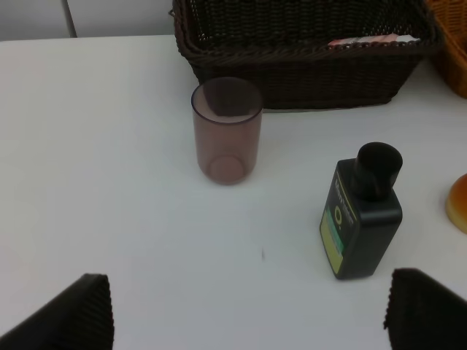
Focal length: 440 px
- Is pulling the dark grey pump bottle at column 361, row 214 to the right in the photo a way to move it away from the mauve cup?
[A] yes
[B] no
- [A] yes
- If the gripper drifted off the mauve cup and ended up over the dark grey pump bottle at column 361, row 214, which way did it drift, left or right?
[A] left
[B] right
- [B] right
